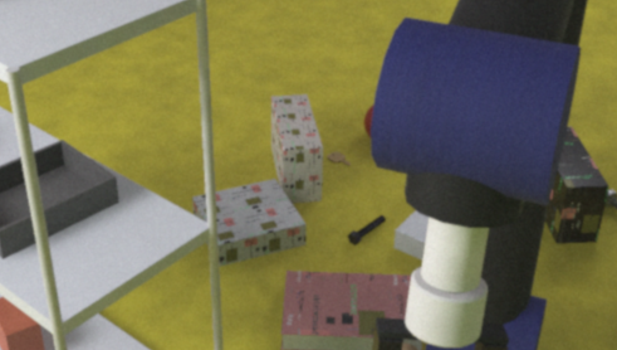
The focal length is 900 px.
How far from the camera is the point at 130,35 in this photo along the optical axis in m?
0.746

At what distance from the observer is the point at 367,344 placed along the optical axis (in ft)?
3.801

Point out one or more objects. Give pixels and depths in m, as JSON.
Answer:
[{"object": "box", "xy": [253, 222], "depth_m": 1.327}, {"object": "tray", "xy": [11, 200], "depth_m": 0.962}, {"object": "block", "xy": [16, 335], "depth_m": 1.082}]

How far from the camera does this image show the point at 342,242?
135.5 centimetres

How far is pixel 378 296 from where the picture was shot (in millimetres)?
1213

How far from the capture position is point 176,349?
1.167m

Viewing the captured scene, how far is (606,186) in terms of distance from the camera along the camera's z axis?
1.305 m

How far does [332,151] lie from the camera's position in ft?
5.133

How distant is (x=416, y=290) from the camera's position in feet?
2.152
